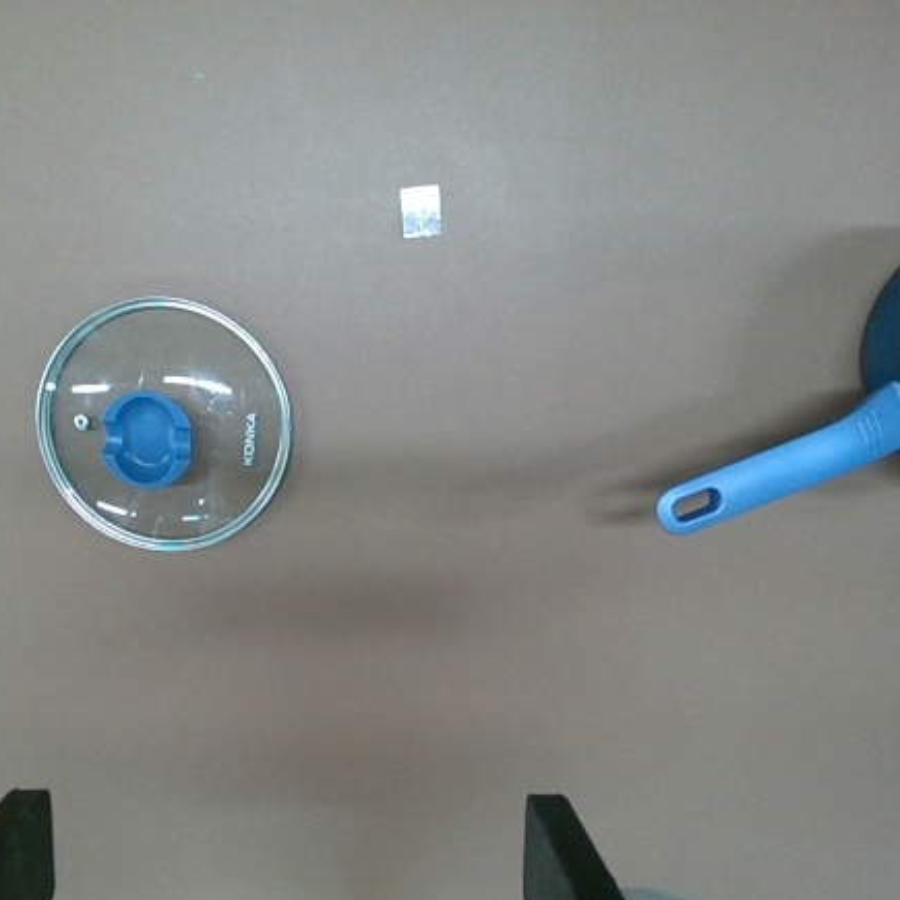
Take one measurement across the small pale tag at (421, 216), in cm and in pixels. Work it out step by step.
Physical span: about 3.3 cm
Edges: (421, 185), (421, 238)
Span in pixels = 238 - 185 = 53 px
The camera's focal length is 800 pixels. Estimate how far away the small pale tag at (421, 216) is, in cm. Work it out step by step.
Depth = focal length * physical span / span in pixels = 800 * 3.3 / 53 = 49.8 cm
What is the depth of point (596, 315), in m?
0.521
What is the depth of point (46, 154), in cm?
50.3
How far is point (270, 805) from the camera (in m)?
0.607
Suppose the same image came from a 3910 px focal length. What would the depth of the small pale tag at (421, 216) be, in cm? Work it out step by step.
Depth = focal length * physical span / span in pixels = 3910 * 3.3 / 53 = 243.5 cm
